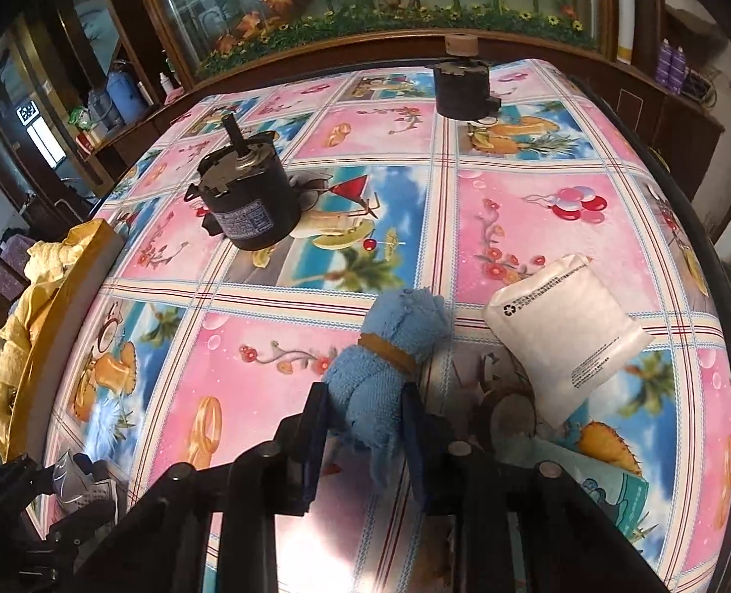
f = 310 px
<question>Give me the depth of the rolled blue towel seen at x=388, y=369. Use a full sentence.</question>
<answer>Along the camera's viewing axis, the rolled blue towel seen at x=388, y=369 is 0.114 metres out.</answer>
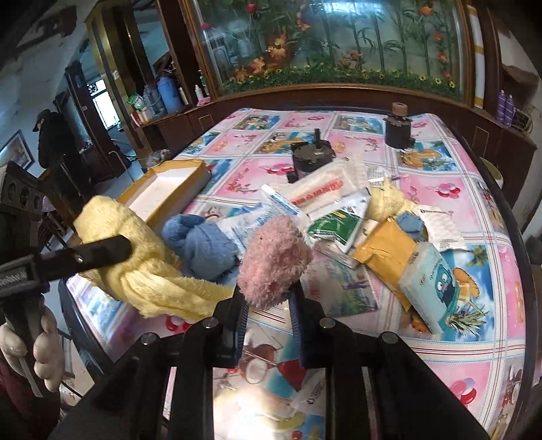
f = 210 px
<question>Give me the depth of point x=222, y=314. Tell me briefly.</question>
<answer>Along the camera's viewing axis, point x=222, y=314 is 0.086 metres out.</answer>
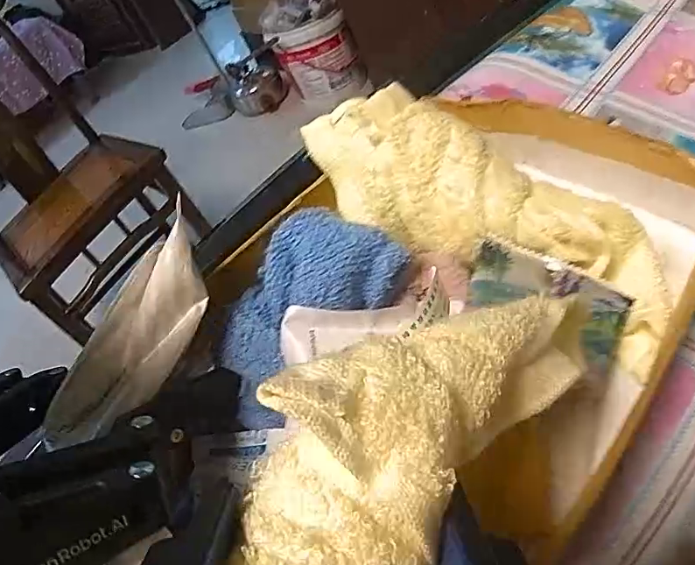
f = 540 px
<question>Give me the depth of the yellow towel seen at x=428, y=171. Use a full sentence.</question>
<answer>Along the camera's viewing axis, the yellow towel seen at x=428, y=171 is 0.228 metres out.</answer>
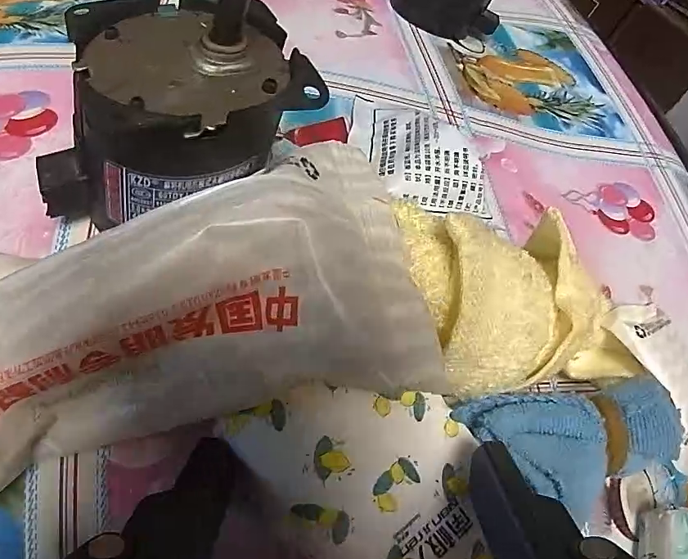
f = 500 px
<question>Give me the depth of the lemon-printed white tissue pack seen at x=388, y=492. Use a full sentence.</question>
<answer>Along the camera's viewing axis, the lemon-printed white tissue pack seen at x=388, y=492 is 0.106 metres out.</answer>
